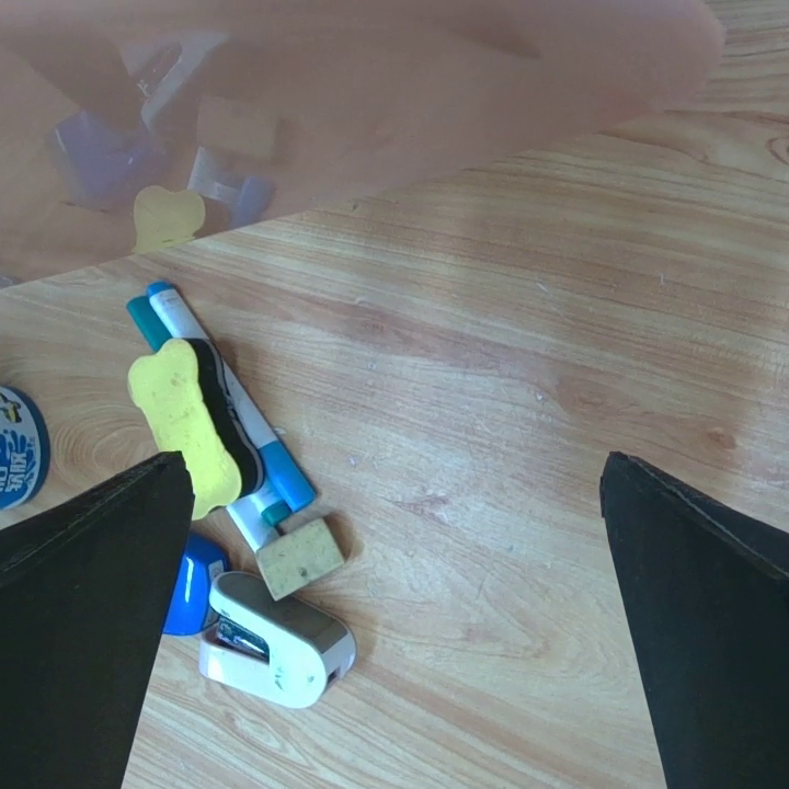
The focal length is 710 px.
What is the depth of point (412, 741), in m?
0.289
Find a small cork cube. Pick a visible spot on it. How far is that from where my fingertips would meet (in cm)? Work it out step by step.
Where the fingertips would meet: at (393, 473), depth ≈ 14.9 cm
Small cork cube: at (300, 557), depth ≈ 28.5 cm
Forward = object depth - fingertip depth = 28.5 - 14.9 = 13.6 cm
Right of the fingertips ≈ -3.8 cm
Down from the fingertips ≈ 4.9 cm
Distance = √(forward² + right² + down²) = √(13.6² + (-3.8)² + 4.9²) = 14.9 cm
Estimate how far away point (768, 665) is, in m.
0.082
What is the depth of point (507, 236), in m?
0.264
